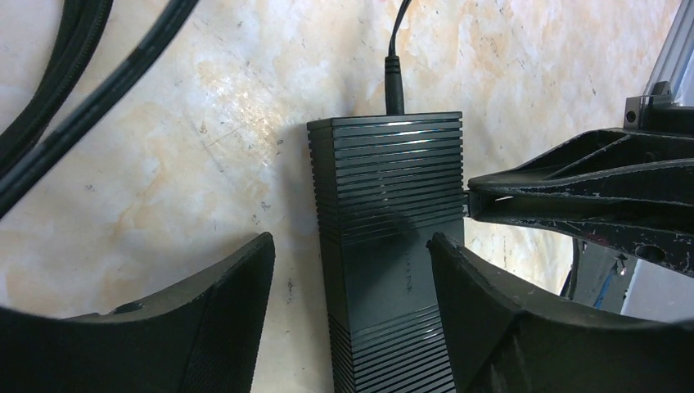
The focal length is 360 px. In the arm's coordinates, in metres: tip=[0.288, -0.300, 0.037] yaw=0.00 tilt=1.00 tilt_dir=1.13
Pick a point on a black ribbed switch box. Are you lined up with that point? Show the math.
Black ribbed switch box: pixel (386, 159)
Where the gripper would land if it went straight down: (352, 242)
Gap right in the image ≈ 0.011 m
Gap up in the image ≈ 0.034 m
Image right, in the arm's axes = (cos(yaw), sin(yaw)) = (cos(0.00), sin(0.00)) = (1.000, 0.000)
Image up, in the arm's axes = (-sin(yaw), cos(yaw)) = (0.000, 1.000)
Move = gap right × image right + gap up × image up = 0.011 × (1.000, 0.000) + 0.034 × (0.000, 1.000) = (0.011, 0.034) m
Target = tip + move = (0.288, -0.300) + (0.011, 0.034) = (0.299, -0.266) m
Distance to move = √(0.011² + 0.034²) = 0.036 m
Lined up (within 0.02 m)? 0.036 ≥ 0.02, so no
